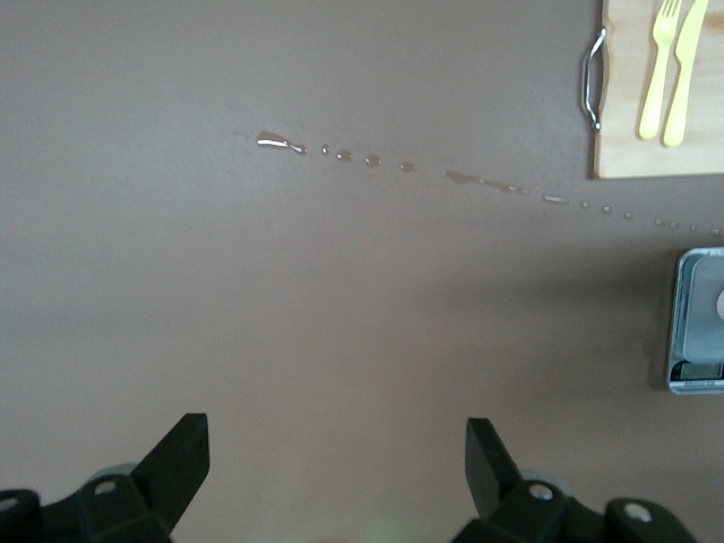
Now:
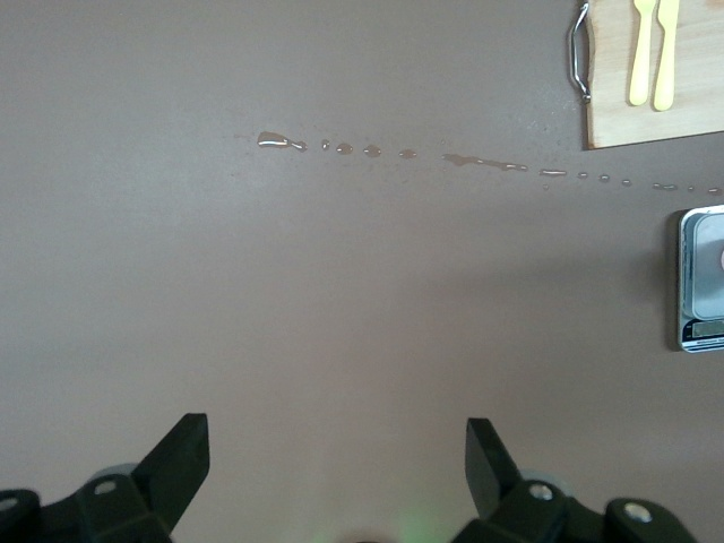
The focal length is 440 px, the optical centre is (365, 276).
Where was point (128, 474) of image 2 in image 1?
on the gripper
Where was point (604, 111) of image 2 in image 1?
[612, 141]
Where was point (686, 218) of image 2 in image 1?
[685, 258]
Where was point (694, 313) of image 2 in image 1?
[684, 355]
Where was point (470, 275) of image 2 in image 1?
[461, 295]
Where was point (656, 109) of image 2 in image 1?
[665, 144]
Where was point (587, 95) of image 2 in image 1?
[596, 124]
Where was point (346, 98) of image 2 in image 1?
[351, 105]
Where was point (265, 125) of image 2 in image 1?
[265, 124]
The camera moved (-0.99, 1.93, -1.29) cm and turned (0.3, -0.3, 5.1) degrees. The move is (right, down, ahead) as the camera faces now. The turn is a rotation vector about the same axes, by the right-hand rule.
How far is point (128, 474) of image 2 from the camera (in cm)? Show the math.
Match in image 1: it moves with the camera, so can't triangulate
Depth ≈ 12.1 cm
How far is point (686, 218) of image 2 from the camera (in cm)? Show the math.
Match in image 1: (685, 258)
Lens distortion: small
Without the rotation = (685, 258) rotated by (-0.3, 0.3, -5.1) degrees = (686, 232)
Shift in y = 232 − 218 = 14 px
Pixels from centre = 232 − 276 = -44 px
Depth = (focal length × move down − pixels from centre × move ahead) ÷ shift = (440 × 1.93 − (-44) × (-1.29)) ÷ 14 = (849.2 − 56.76) ÷ 14 = 792.44 ÷ 14 = 56.6 cm
